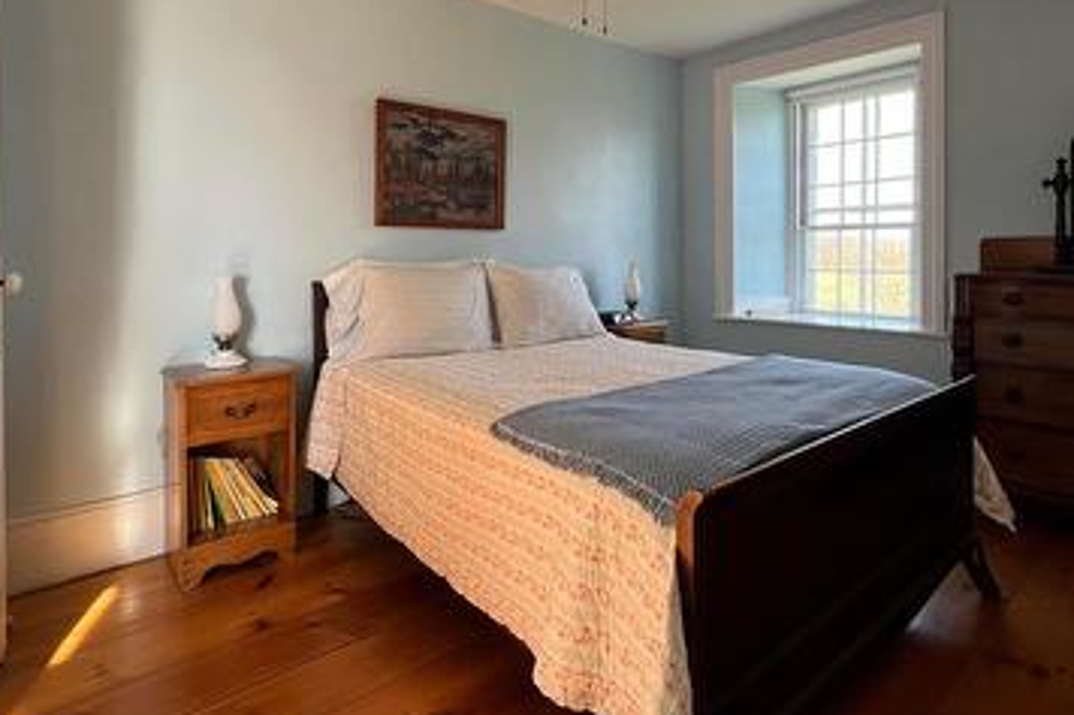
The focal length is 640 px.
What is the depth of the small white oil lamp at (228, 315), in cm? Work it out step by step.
Edge pixels: (233, 275), (219, 369)
Actual size ≈ 35.4 cm
Apparent size = √((233 − 219)² + (369 − 275)²) = 95 px
Distance = focal length × actual size ÷ apparent size = 640 × 35.4 ÷ 95 = 238.5 cm
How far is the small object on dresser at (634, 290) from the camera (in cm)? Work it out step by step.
Edge pixels: (633, 260), (632, 320)
Actual size ≈ 34.3 cm
Apparent size = √((633 − 632)² + (320 − 260)²) = 60 px
Distance = focal length × actual size ÷ apparent size = 640 × 34.3 ÷ 60 = 365.9 cm
